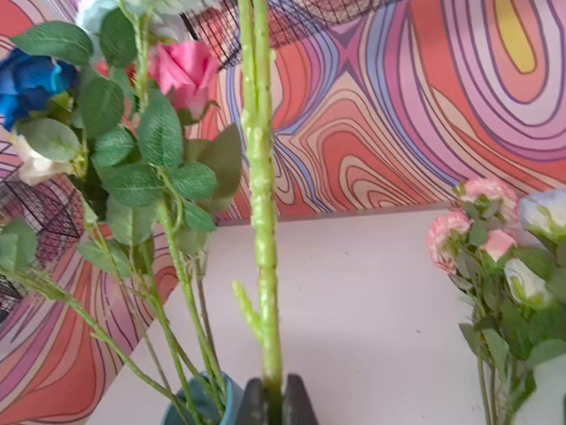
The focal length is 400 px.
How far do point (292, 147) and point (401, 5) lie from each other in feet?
1.10

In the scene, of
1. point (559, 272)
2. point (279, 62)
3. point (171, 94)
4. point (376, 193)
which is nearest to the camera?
point (171, 94)

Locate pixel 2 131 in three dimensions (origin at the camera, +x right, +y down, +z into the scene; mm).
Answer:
(-513, -139, 705)

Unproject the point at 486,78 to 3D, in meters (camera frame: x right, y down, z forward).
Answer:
(0.293, -0.181, 0.566)

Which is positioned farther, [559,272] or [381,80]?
[381,80]

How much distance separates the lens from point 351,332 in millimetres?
605

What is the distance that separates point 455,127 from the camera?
63.2 centimetres

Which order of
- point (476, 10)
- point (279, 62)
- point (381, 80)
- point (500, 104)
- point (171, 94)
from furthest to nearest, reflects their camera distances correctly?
1. point (279, 62)
2. point (381, 80)
3. point (500, 104)
4. point (476, 10)
5. point (171, 94)

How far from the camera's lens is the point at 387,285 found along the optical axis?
0.64 meters

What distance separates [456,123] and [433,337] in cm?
30.6

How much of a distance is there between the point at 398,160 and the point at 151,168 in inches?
20.80

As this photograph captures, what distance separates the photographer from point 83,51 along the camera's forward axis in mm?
259

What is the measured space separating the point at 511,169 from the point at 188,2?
0.57 metres

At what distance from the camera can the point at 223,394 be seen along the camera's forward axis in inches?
14.16

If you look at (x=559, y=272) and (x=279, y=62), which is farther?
(x=279, y=62)

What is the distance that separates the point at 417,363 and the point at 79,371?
645mm

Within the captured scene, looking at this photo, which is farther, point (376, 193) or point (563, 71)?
point (376, 193)

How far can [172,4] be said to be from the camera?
256 millimetres

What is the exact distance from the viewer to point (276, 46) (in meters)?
0.68

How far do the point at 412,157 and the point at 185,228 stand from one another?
0.50 metres

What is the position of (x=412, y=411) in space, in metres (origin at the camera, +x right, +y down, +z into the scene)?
(0.148, 0.209, 0.486)

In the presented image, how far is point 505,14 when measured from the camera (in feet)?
1.65

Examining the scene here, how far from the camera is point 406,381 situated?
1.684 feet
